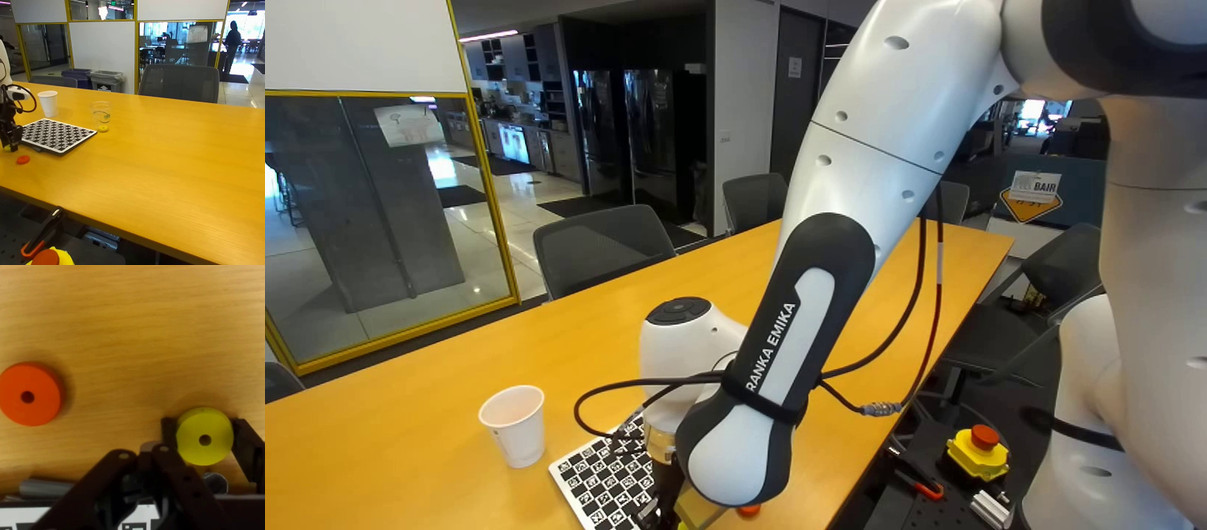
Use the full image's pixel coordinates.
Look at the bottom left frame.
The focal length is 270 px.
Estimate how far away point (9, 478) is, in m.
0.175
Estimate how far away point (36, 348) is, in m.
0.153
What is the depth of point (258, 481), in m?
0.132
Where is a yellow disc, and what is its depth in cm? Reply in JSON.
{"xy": [205, 428], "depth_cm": 16.3}
